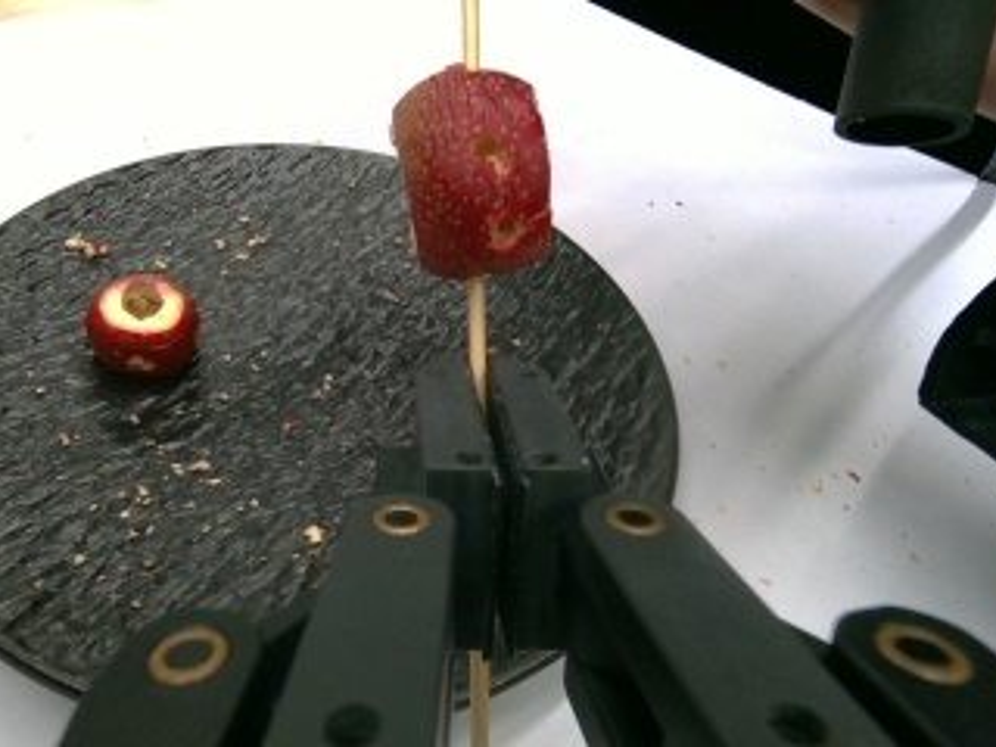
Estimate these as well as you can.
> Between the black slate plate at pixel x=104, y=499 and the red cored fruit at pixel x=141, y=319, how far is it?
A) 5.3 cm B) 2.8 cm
A)
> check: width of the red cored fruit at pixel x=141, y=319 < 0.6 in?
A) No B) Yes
A)
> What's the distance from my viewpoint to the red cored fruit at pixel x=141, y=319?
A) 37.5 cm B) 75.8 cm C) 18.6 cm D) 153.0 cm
C)
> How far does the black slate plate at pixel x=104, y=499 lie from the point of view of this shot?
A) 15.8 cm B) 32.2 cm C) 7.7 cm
A)
